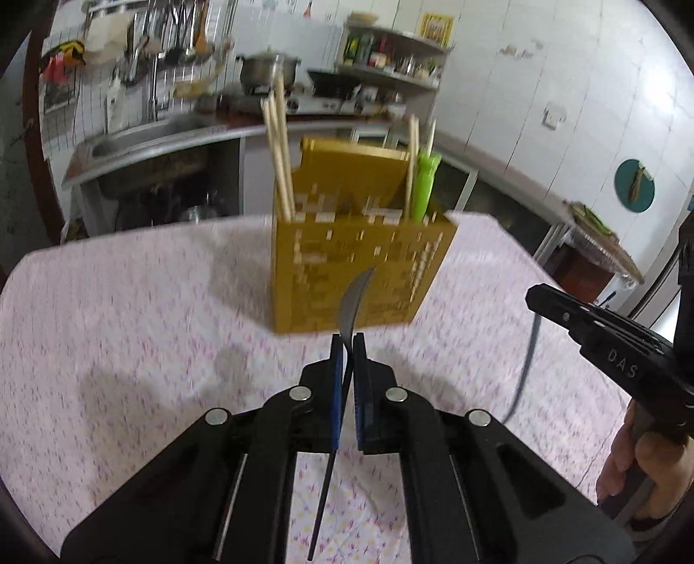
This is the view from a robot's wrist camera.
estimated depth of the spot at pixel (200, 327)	237 millimetres
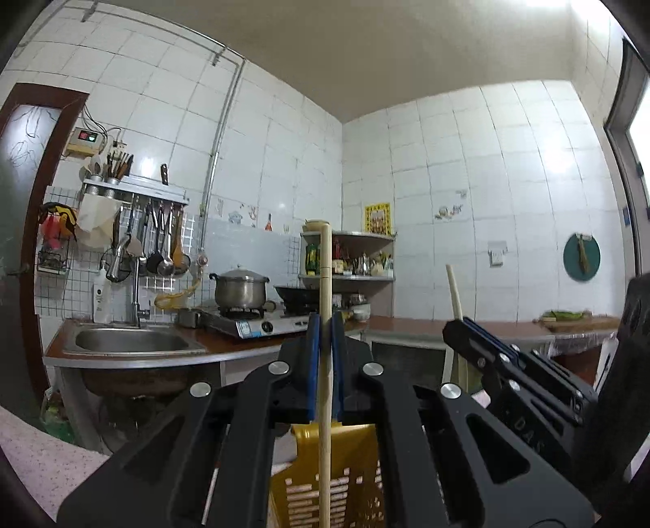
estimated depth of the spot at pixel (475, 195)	1567 millimetres
